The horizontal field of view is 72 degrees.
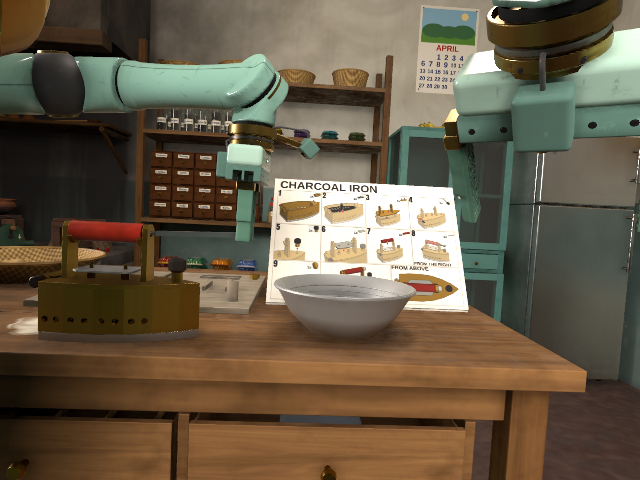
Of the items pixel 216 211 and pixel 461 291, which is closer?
pixel 461 291

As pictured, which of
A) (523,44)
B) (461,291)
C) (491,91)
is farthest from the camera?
(461,291)

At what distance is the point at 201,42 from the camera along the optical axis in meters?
3.034

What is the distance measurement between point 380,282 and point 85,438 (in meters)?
0.518

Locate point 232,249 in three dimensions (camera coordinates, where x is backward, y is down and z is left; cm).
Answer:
(-314.1, 6.8, 62.5)

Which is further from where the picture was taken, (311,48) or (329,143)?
(311,48)

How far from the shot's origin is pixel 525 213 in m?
2.715

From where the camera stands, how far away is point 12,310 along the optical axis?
749 millimetres

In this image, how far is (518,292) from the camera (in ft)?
9.040

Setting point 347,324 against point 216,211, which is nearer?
point 347,324

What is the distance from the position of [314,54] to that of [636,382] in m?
2.942

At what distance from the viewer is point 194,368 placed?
22.10 inches

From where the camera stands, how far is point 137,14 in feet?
9.097

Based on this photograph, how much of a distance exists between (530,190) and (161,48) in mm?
2601

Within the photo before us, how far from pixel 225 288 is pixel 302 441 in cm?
41.5

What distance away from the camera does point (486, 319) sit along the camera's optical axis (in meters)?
0.859

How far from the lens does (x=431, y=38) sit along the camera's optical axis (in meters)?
3.103

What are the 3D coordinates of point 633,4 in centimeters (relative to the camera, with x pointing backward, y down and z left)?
(-283.0, -151.6, -201.8)

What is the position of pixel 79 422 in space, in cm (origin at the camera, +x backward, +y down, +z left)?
(-59.9, 24.9, 32.8)

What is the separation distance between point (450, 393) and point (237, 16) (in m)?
3.068

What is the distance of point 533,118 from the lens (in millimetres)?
257

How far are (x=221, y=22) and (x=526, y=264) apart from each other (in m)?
2.567

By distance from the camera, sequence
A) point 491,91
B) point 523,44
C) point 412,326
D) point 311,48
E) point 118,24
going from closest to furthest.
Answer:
point 523,44, point 491,91, point 412,326, point 118,24, point 311,48
